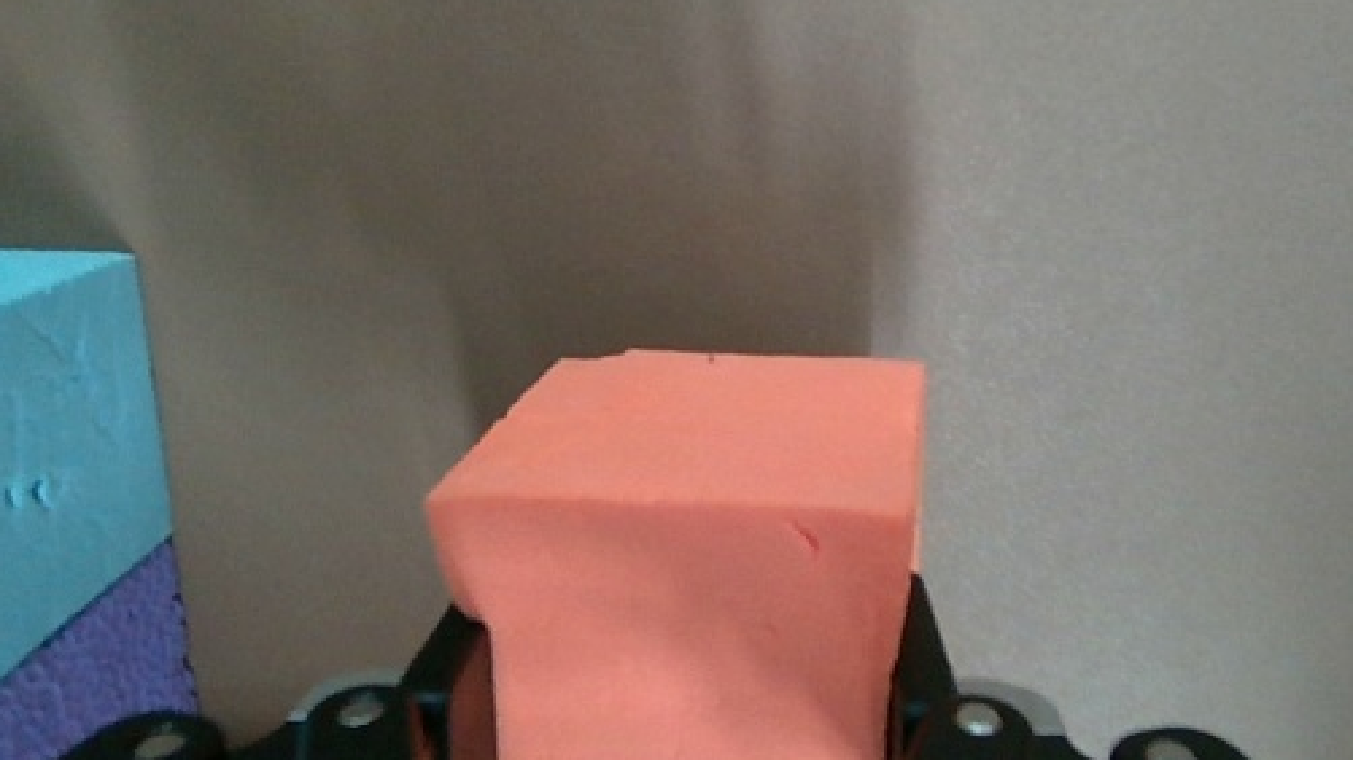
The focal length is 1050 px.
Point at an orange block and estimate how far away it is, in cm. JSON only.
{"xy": [680, 532], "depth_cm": 12.7}
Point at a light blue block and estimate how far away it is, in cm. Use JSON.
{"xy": [28, 437], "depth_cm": 17.6}
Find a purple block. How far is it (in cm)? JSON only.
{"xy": [111, 667], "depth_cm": 19.8}
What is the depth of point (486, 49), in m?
0.192
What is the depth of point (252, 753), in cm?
11.6
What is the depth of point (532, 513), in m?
0.130
